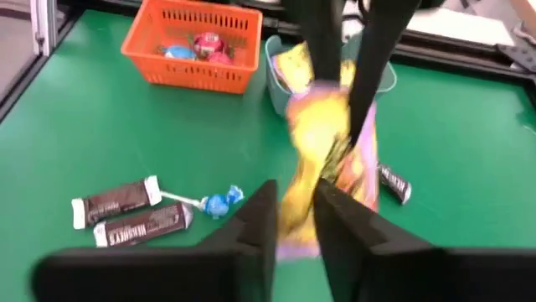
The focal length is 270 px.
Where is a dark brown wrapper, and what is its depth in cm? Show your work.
Location: (126, 231)
Edges: (140, 213), (147, 239)
Span in the image = √((147 - 140)² + (239 - 213)²) = 27 px
Actual span ≈ 2.6 cm
Distance = focal length × actual span / span in the image = 270 × 2.6 / 27 = 26.0 cm
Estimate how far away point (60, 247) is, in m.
0.244
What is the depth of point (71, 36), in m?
0.378
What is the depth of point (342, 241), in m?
0.075
